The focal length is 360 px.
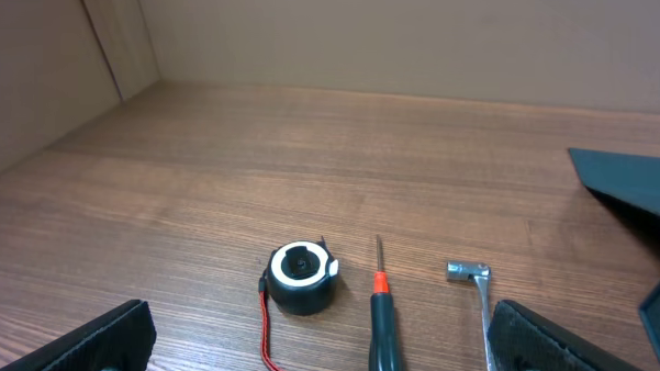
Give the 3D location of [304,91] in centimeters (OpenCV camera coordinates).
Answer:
(-4.4, -16.4, 62.7)

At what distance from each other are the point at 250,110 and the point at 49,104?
0.955ft

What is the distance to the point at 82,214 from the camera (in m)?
0.38

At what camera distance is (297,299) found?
0.851 feet

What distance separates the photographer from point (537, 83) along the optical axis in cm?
54.0

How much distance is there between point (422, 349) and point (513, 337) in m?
0.18

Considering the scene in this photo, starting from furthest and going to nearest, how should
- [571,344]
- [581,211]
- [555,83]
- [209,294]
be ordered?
[555,83] > [581,211] > [209,294] > [571,344]

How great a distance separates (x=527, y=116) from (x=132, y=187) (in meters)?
0.54

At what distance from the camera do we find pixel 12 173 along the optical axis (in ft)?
1.50

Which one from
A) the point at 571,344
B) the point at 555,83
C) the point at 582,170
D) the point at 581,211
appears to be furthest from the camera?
the point at 555,83

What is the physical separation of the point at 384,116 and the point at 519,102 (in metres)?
0.22

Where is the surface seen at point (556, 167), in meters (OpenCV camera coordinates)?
(0.267, -0.021, 0.421)

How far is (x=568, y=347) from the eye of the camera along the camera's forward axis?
67 mm

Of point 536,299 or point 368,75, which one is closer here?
point 536,299

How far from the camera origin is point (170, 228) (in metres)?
0.36

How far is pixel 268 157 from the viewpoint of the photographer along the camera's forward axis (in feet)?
1.52

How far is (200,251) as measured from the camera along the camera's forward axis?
331 mm

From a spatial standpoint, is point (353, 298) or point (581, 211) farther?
point (581, 211)

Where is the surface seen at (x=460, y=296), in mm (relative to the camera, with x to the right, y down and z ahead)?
(104, 89, 283)

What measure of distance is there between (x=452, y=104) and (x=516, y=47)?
0.378 ft

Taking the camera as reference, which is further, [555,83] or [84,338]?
[555,83]

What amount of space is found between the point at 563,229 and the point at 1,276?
52.2 cm

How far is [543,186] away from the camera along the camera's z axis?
39.3 cm
